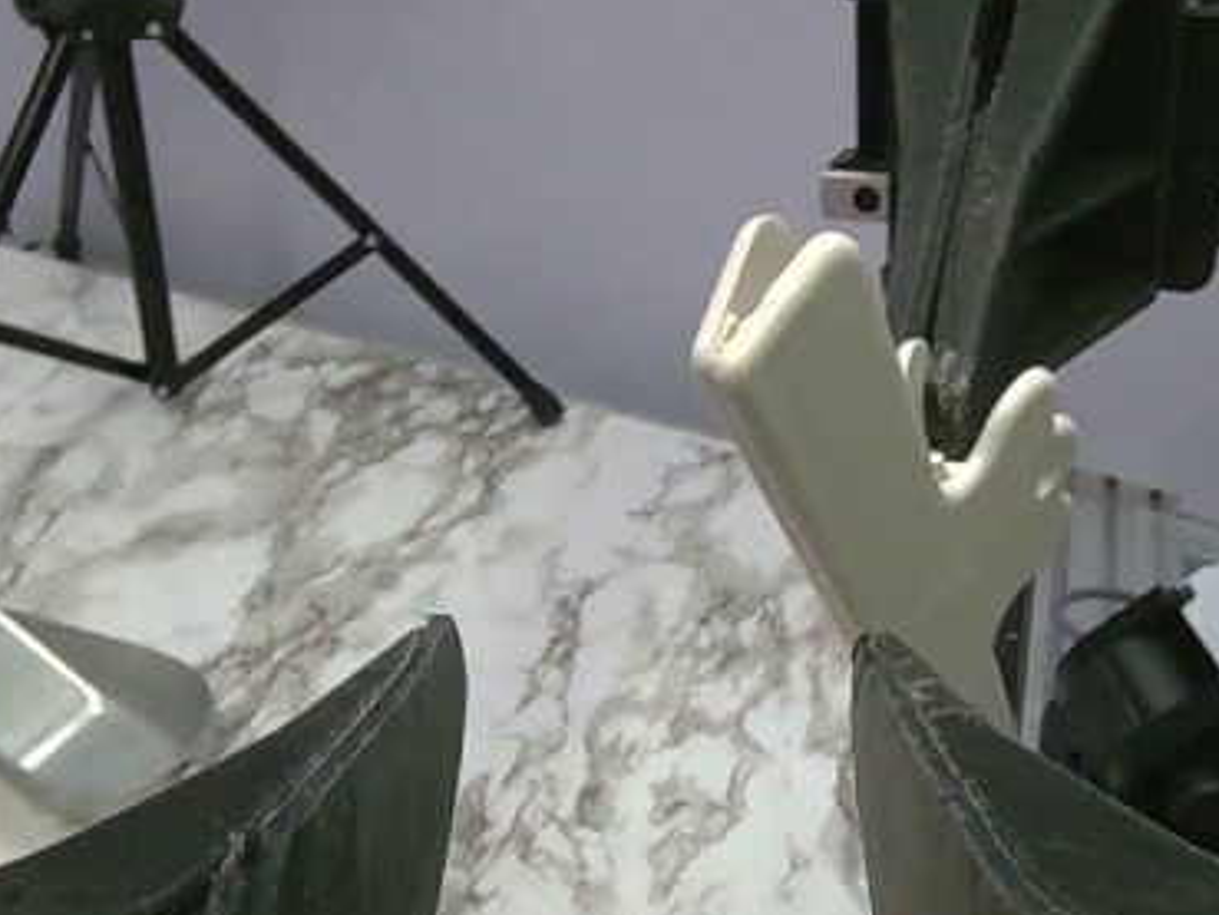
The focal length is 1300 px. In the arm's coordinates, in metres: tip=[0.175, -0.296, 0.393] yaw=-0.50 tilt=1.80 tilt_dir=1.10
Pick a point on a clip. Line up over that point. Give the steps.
Clip: pixel (883, 474)
Spot straight below the gripper: (653, 667)
Offset right in the image ≈ 0.023 m
Offset up in the image ≈ 0.009 m
Image right, in the arm's axes = (cos(yaw), sin(yaw)) = (cos(-0.50), sin(-0.50)) = (0.878, -0.479)
Image up, in the arm's axes = (-sin(yaw), cos(yaw)) = (0.479, 0.878)
Move = offset right · image right + offset up · image up = 0.023 · (0.878, -0.479) + 0.009 · (0.479, 0.878) = (0.025, -0.003) m
Goal = tip + move = (0.175, -0.296) + (0.025, -0.003) = (0.200, -0.299) m
Length of the move = √(0.025² + (-0.003)²) = 0.025 m
Lined up to begin with (within 0.02 m)? 0.025 ≥ 0.02, so no
